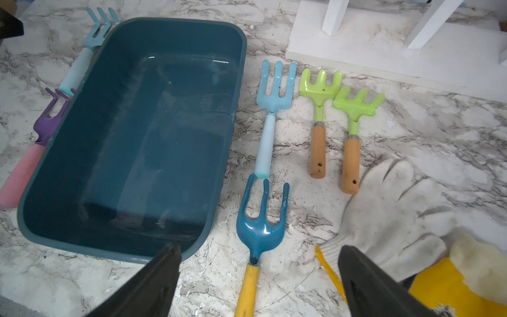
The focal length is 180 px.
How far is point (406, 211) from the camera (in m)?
0.251
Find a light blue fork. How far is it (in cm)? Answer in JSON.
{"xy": [270, 115], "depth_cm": 30.2}
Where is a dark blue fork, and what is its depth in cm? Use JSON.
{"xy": [257, 233], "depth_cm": 25.0}
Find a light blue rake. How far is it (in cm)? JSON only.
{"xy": [79, 63], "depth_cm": 34.9}
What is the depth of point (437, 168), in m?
0.278
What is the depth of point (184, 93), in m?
0.338
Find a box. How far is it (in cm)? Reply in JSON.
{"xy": [123, 137], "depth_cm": 31.2}
